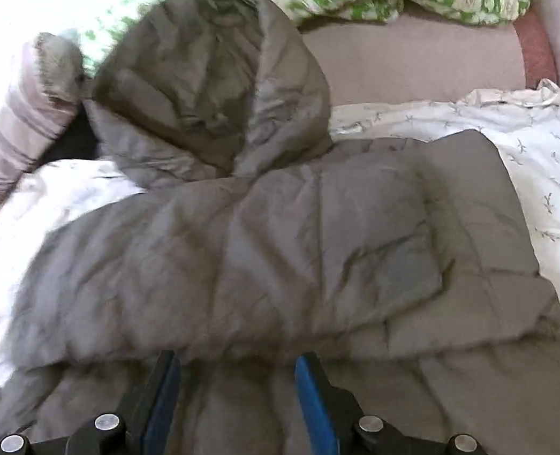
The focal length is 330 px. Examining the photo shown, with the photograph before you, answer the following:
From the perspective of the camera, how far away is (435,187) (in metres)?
0.221

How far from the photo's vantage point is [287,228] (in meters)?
0.216

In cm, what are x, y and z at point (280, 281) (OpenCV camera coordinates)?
(0.1, 3.1, 19.1)

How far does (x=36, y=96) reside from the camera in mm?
461

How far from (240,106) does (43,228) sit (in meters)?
0.402

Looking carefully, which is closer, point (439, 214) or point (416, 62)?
point (439, 214)

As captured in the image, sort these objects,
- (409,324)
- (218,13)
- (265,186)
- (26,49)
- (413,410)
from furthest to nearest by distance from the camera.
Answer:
(26,49), (218,13), (265,186), (409,324), (413,410)

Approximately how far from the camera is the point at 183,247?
23.0 cm

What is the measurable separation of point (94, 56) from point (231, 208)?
1.384 feet

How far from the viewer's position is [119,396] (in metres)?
0.184

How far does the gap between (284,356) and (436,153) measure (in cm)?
20.1

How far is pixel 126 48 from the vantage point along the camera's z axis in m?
0.316

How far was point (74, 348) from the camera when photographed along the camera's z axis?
7.89 inches

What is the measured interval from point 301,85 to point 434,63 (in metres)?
0.237

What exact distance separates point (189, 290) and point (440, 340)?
15.4 cm

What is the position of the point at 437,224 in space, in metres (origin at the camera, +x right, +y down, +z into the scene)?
(0.099, -0.005, 0.191)

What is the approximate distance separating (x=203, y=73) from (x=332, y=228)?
267mm

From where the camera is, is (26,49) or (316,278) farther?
(26,49)

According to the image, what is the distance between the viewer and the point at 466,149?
23.2 centimetres

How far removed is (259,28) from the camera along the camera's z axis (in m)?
0.322

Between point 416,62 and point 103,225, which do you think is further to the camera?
point 416,62

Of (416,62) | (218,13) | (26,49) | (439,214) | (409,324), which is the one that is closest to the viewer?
(409,324)

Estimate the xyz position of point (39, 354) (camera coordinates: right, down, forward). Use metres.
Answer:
(-0.198, 0.101, 0.204)
